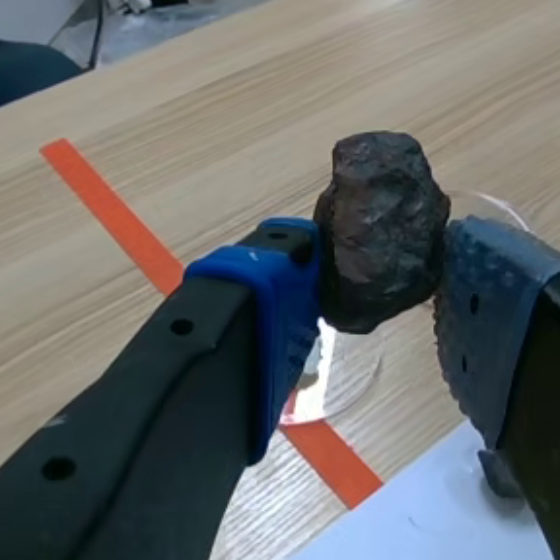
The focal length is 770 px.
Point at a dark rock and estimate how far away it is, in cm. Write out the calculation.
Location: (380, 212)
Endpoints: (366, 332), (391, 133)
Size in pixels = √((391 - 366)² + (332 - 133)²) = 201 px
Real size ≈ 3.8 cm
Depth = focal length · real size / size in pixels = 770 · 3.8 / 201 = 14.6 cm
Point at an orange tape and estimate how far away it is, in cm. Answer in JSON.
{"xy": [341, 469], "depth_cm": 34.3}
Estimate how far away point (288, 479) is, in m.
0.34
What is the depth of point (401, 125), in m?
0.52
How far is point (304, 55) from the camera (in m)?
0.58
